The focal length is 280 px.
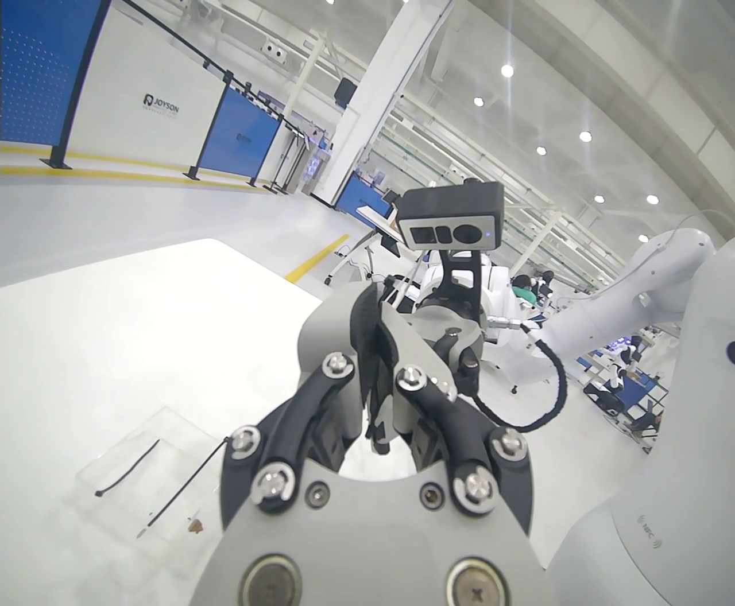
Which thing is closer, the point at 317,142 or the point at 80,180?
the point at 80,180

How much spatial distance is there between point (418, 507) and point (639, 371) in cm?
589.8

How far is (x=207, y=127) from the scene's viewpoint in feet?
8.68

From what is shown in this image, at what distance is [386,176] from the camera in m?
5.65

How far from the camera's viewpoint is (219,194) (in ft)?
9.77

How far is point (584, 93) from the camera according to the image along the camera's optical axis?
3453 mm

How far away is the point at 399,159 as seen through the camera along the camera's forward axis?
5618mm

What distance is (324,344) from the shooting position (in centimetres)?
9.4

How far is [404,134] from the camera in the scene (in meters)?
5.46

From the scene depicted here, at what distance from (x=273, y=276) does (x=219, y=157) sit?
317.7cm

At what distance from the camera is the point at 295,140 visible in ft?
13.62

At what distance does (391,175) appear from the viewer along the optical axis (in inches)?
224.47

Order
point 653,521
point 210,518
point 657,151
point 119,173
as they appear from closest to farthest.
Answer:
point 210,518 → point 653,521 → point 119,173 → point 657,151

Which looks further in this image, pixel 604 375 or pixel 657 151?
pixel 604 375

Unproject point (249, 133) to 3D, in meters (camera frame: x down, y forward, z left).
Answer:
(-2.068, 3.242, 1.497)

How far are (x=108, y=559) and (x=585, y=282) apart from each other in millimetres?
6723

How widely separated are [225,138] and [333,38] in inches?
114.87

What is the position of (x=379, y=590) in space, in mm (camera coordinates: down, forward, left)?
(49, 44, -1)

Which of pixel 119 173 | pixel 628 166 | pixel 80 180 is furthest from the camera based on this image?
pixel 628 166

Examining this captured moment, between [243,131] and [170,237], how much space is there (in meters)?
2.10

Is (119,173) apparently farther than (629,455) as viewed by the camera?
No

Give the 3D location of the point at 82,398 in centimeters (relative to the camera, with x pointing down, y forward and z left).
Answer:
(9.8, 26.4, 30.0)

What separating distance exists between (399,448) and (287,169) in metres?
4.84
